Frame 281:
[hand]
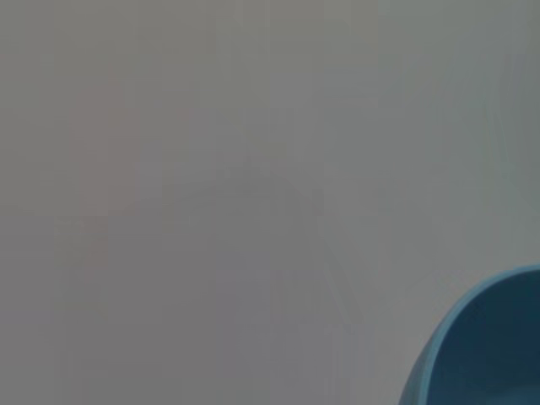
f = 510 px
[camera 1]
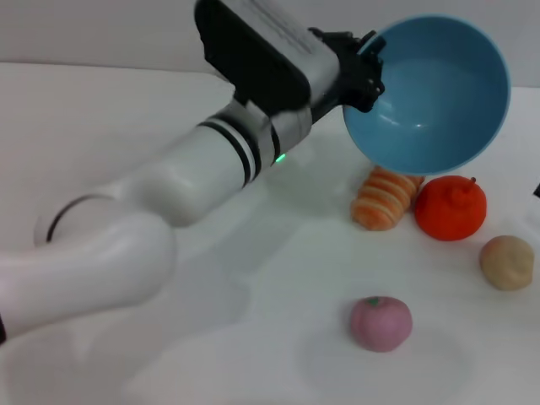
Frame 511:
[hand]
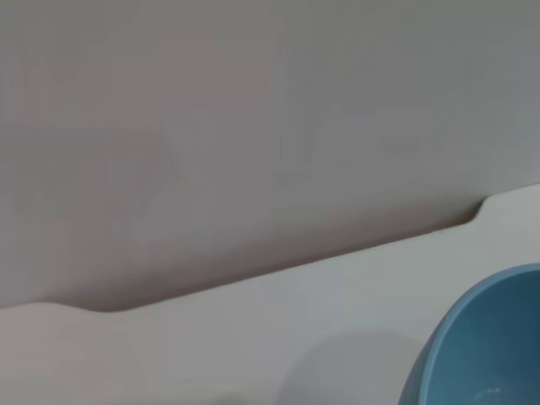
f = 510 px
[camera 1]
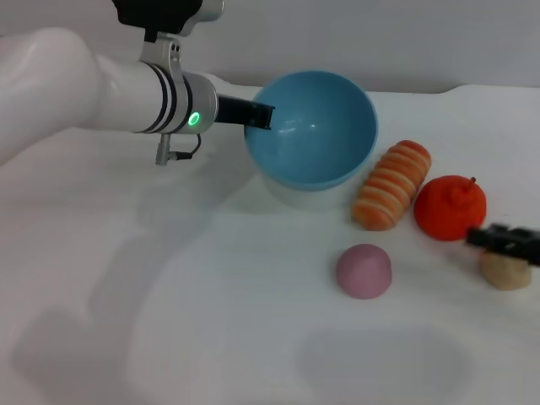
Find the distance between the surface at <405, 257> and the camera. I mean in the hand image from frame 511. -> ~411 millimetres
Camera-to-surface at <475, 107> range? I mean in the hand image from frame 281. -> ~553 millimetres
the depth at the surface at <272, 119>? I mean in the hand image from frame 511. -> ~310 millimetres
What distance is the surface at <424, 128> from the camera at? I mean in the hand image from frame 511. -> ~376 millimetres
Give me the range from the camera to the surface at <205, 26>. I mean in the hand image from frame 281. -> ~392 millimetres
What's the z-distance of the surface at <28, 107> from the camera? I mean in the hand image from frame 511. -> ~244 millimetres
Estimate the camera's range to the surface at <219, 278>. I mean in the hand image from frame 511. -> ~398 millimetres
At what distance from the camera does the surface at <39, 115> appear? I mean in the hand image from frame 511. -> ~249 millimetres
